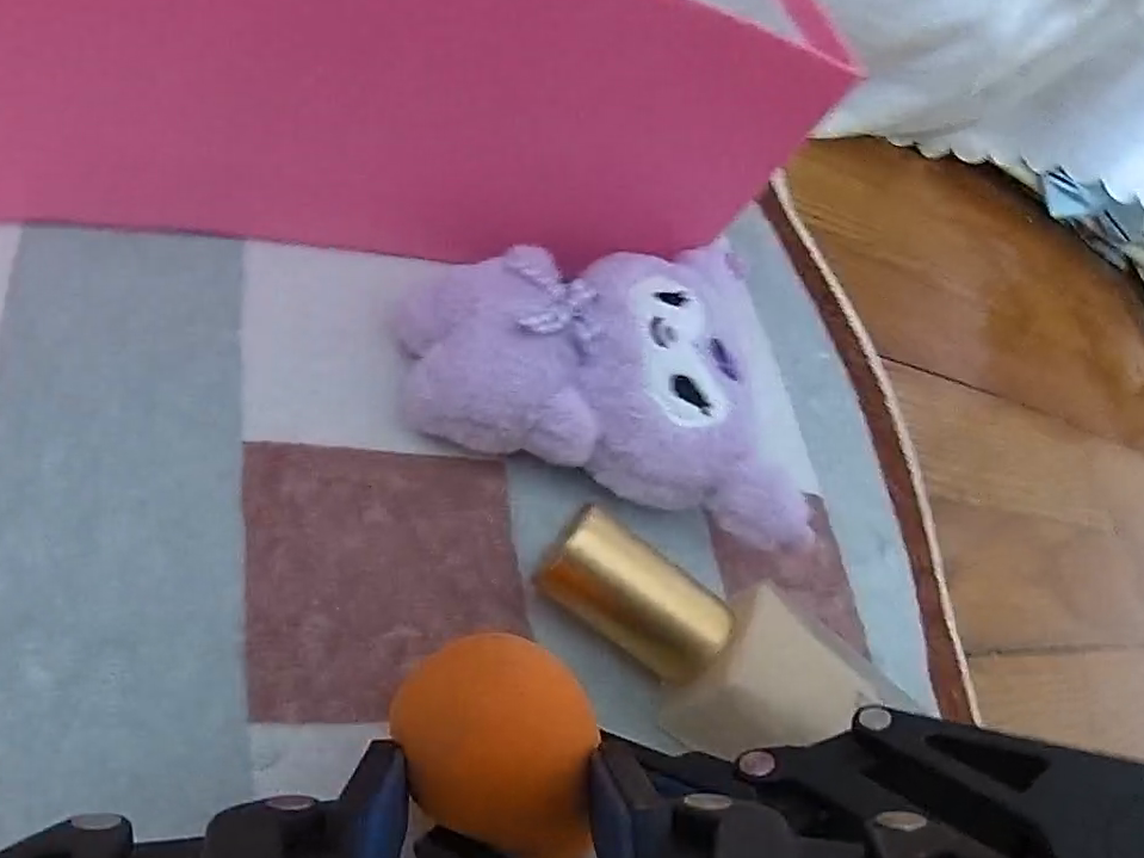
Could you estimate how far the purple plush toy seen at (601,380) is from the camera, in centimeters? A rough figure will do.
The depth is 21 cm.

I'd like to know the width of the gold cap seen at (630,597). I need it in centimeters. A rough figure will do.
Around 2 cm, I'd say.

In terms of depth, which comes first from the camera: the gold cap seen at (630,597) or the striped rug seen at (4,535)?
The striped rug is closer.

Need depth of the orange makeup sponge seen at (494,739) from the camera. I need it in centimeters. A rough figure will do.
14 cm.

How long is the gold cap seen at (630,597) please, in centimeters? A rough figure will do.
It measures roughly 5 cm.

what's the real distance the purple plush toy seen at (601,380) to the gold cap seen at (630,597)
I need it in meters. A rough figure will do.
approx 0.06 m

